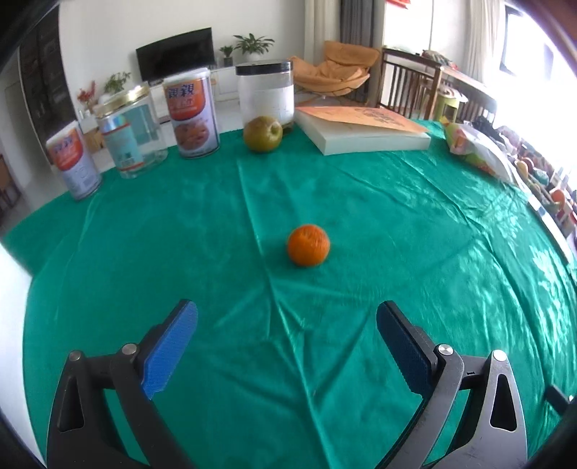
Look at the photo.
Range to the surface at 434,359 (metres)? A rough figure will do. Number only.
0.06
What's the camera depth reading for the thick book located at 364,129 (metres)? A rough figure will do. Number only.
0.28
How far is the black lid located at 264,69 from me, looking through this camera (metres)? A rough figure will do. Number only.
0.24
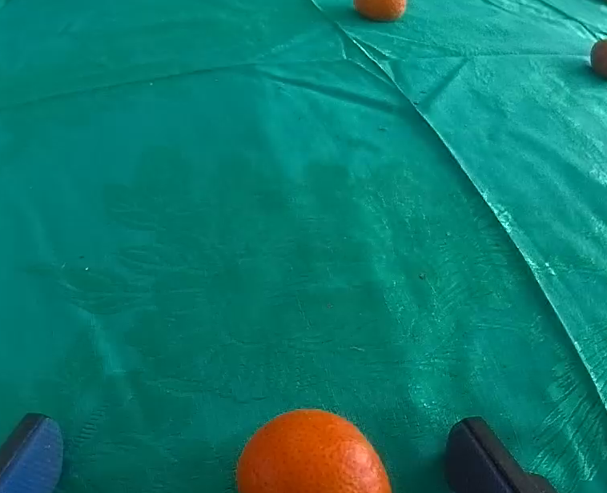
Range to the mandarin located at 315,488 (metres)? A rough figure will do. Number only.
0.08
What's the camera depth reading for the surface at 584,102 (metres)? A rough figure will do. Number only.
0.25
How far is the surface at 306,407 from me, looking through this camera (metres)? A rough figure will do. Number only.
0.12
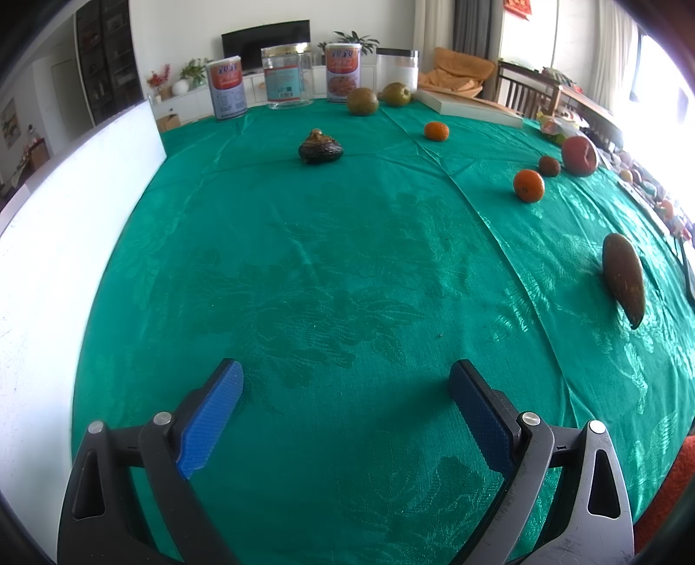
Range to the green tablecloth located at 330,270 (metres)? A rough figure will do. Number only.
0.15
What's the camera depth reading for the surface at 220,450 (metres)? A rough figure will do. Number only.
0.09
How far is the surface at 508,176 from me, looking through this camera (metres)? A rough figure will do. Number only.
0.24
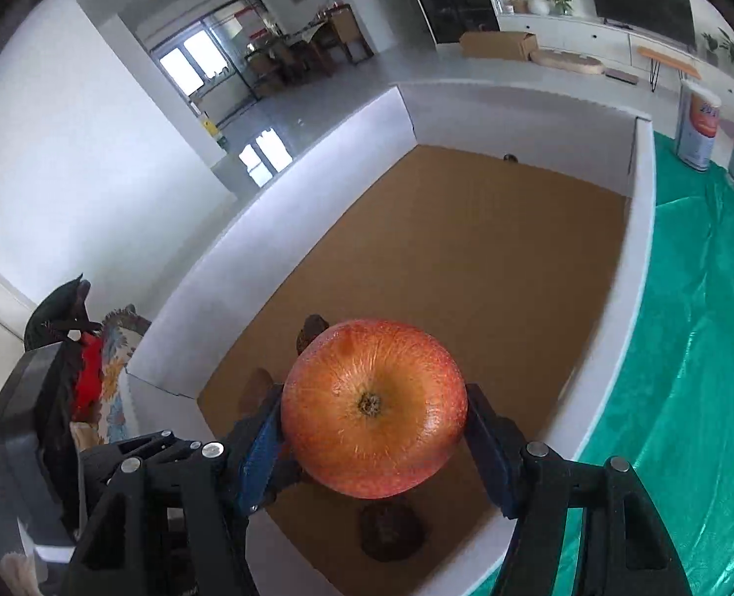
Range to the apple located at 373,407 (metres)? A rough figure will do. Number only.
0.08
What's the camera depth reading for the surface at 342,462 (metres)? A rough figure will do. Number only.
0.07
How far is the surface at 519,76 from me, looking through this camera (metres)? A rough figure will do. Number only.
1.52
